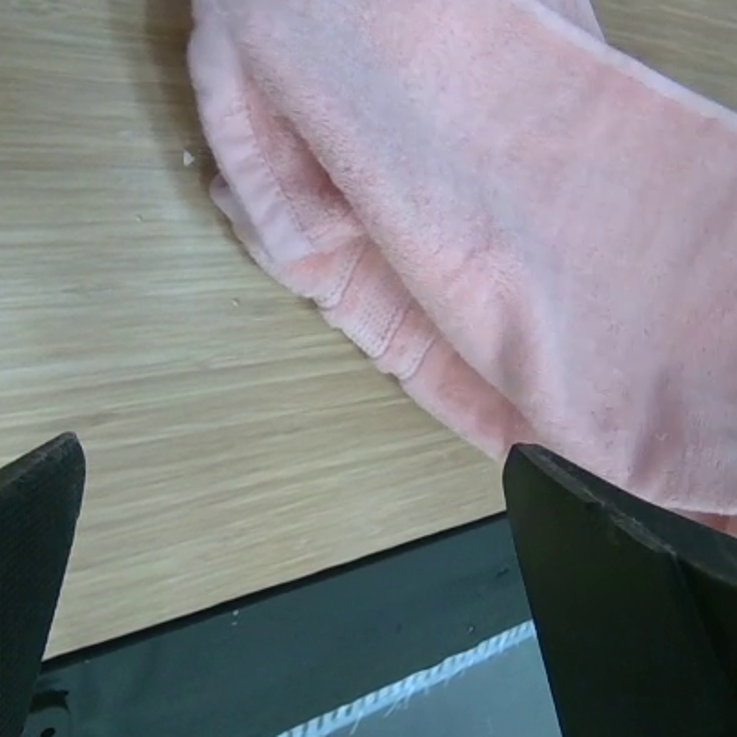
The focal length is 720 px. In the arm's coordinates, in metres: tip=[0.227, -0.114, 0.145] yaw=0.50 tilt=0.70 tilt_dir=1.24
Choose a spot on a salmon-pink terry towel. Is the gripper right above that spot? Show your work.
Salmon-pink terry towel: pixel (595, 268)
Where the gripper would land: (99, 281)
Gap right in the image: about 0.208 m
Gap up in the image: about -0.015 m
Image right, in the arm's axes = (cos(yaw), sin(yaw)) = (cos(0.50), sin(0.50)) = (0.878, 0.479)
Image up, in the arm's axes = (-sin(yaw), cos(yaw)) = (-0.479, 0.878)
Move = gap right * image right + gap up * image up = 0.208 * (0.878, 0.479) + (-0.015) * (-0.479, 0.878) = (0.190, 0.086) m
Goal = tip + move = (0.227, -0.114) + (0.190, 0.086) = (0.417, -0.028) m
Distance to move = sqrt(0.190^2 + 0.086^2) = 0.209 m
Lined up (within 0.02 m)? 0.209 >= 0.02, so no
